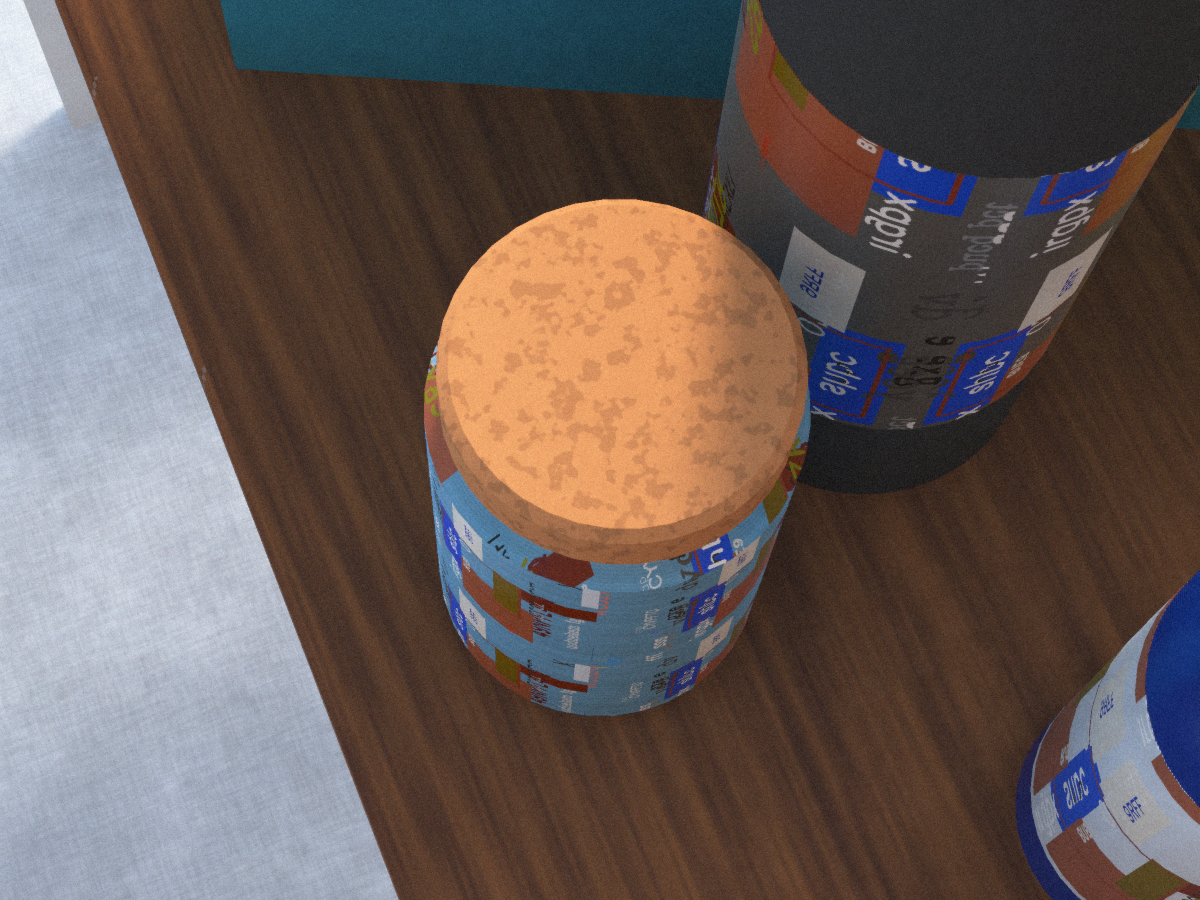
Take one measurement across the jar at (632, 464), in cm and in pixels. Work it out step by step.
Physical size ≈ 6.5 cm
Edges: (424, 395), (784, 515)
Size in pixels = √((784 - 424)² + (515 - 395)²) = 379 px
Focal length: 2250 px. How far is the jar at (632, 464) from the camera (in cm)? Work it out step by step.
Depth = focal length · physical size / size in pixels = 2250 · 6.5 / 379 = 38.6 cm
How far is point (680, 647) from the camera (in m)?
0.42
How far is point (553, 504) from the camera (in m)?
0.36
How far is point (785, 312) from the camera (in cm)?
37.4
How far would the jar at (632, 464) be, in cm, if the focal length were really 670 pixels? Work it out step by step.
Depth = focal length · physical size / size in pixels = 670 · 6.5 / 379 = 11.5 cm
